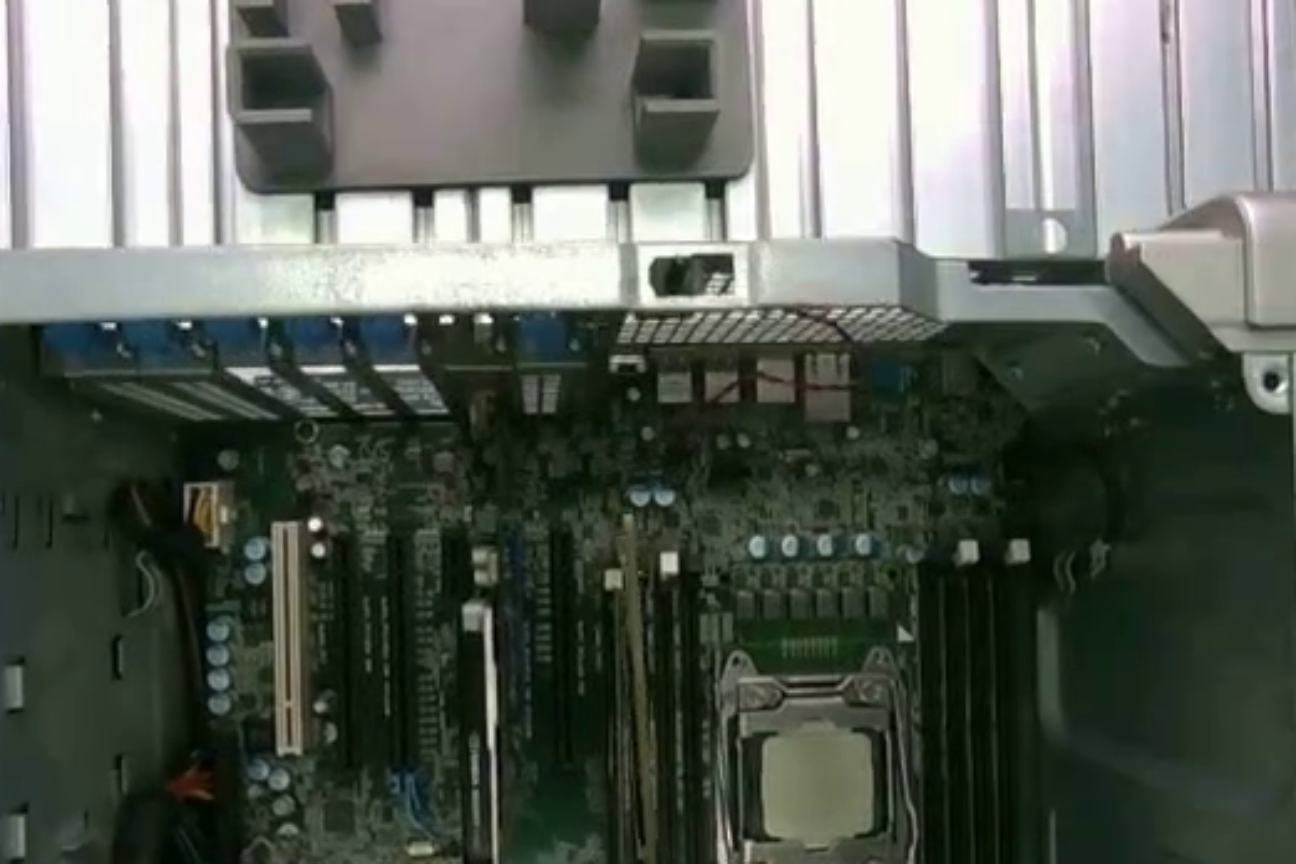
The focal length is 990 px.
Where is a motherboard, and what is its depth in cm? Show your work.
Location: (679, 619)
Edges: (211, 721), (999, 666)
Span in pixels = √((999 − 211)² + (721 − 666)²) = 790 px
Physical span ≈ 30.5 cm
Distance = focal length × physical span / span in pixels = 990 × 30.5 / 790 = 38.2 cm
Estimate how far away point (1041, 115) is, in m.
0.41
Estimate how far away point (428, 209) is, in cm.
39.7
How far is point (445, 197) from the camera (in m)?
0.40
